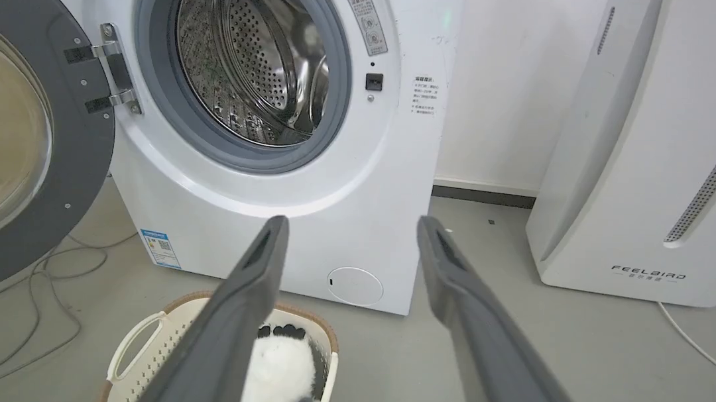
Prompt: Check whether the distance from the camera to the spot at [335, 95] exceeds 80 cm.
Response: No.

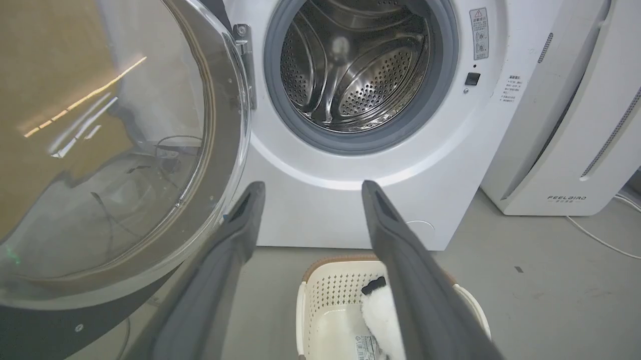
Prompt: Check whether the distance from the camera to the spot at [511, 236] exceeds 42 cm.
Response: Yes.

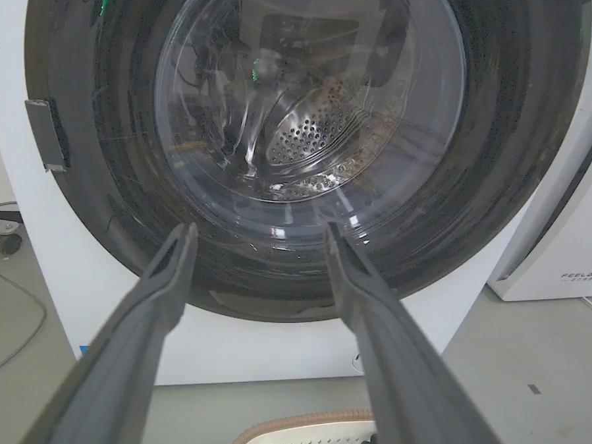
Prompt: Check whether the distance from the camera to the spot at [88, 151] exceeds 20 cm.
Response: Yes.

